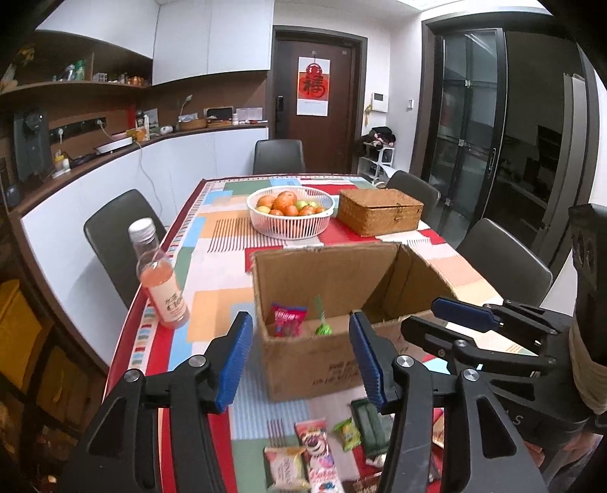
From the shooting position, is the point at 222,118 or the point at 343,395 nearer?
the point at 343,395

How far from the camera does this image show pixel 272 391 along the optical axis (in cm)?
24.2

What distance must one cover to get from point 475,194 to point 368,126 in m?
1.349

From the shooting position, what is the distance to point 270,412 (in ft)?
0.849

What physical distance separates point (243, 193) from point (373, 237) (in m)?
0.569

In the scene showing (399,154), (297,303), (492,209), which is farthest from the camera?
(399,154)

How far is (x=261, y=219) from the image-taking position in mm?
598

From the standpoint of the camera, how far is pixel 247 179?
1.101 metres

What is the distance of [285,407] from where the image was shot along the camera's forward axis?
0.268m

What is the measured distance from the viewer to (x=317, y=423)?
0.800 feet

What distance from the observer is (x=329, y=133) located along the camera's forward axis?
2.249 metres

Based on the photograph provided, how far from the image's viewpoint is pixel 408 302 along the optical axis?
33.8cm

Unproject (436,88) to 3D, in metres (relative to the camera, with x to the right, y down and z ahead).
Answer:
(1.127, -1.410, 1.313)

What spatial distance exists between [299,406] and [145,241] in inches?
12.20

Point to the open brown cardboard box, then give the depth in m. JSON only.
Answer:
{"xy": [314, 352], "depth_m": 0.205}

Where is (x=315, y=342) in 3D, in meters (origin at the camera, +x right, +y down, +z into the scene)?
(0.012, 0.073, 0.195)

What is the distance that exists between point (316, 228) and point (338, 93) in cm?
218.7

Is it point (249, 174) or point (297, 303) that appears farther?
point (249, 174)
